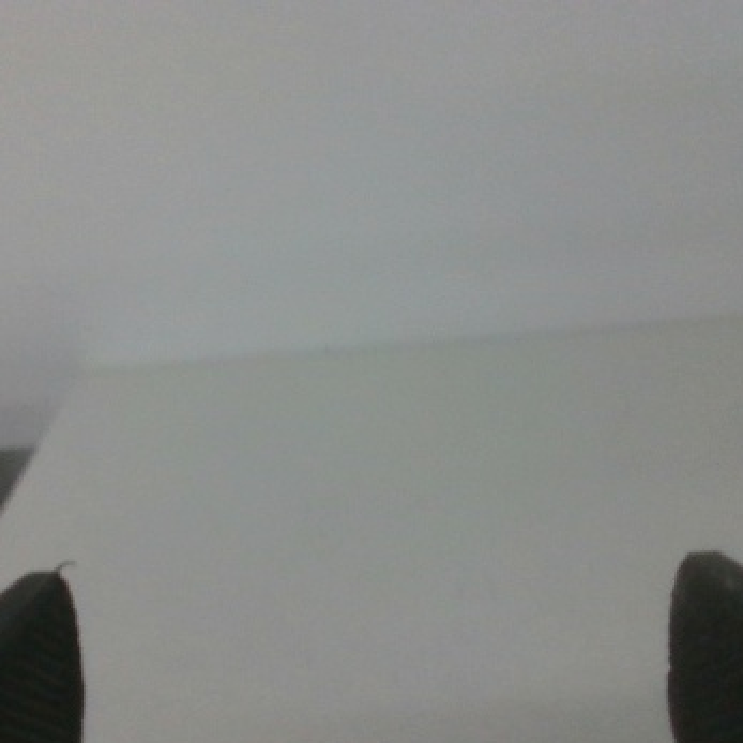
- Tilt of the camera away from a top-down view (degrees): 63
